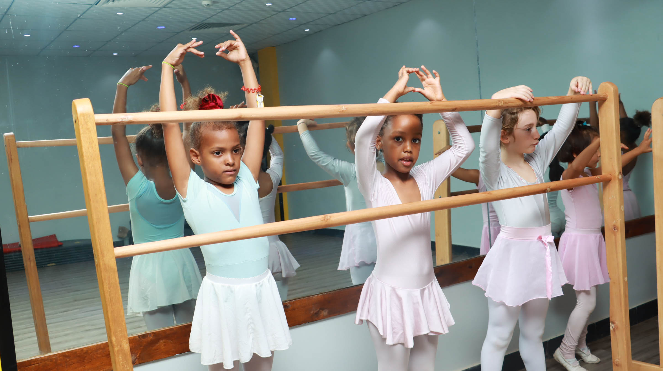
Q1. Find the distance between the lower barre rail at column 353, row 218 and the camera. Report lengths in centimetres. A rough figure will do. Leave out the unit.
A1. 202

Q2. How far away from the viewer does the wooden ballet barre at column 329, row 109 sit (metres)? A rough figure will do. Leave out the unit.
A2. 1.92

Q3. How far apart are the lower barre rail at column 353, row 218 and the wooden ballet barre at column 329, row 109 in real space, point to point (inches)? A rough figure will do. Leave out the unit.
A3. 14

